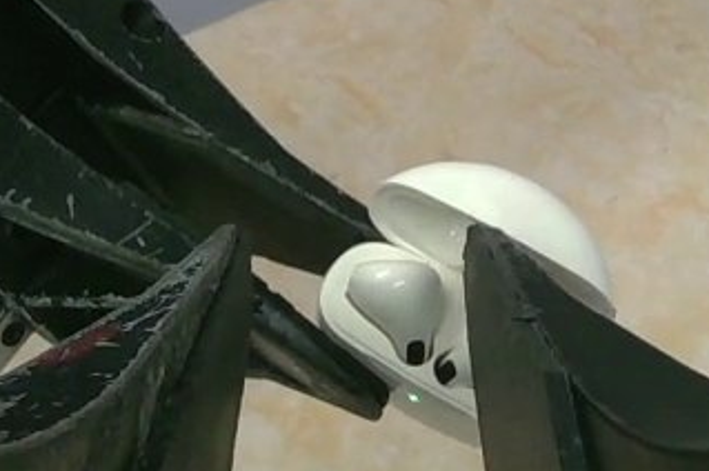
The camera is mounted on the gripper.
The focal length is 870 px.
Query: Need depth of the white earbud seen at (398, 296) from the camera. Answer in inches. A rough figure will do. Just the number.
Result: 6
